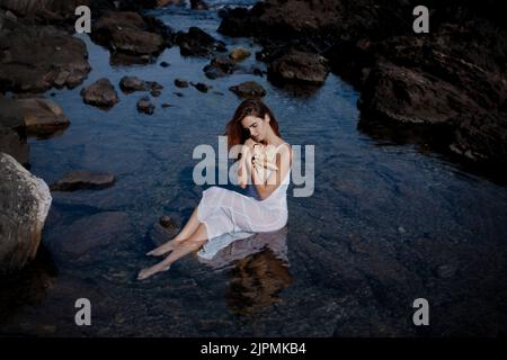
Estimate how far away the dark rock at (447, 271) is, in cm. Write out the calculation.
Edge pixels: (437, 271), (456, 271)
Real span ≈ 24.1 cm
Span in the image = 456 − 437 = 19 px
Focal length ≈ 470 px
Depth = focal length × real span ÷ span in the image = 470 × 24.1 ÷ 19 = 596.2 cm
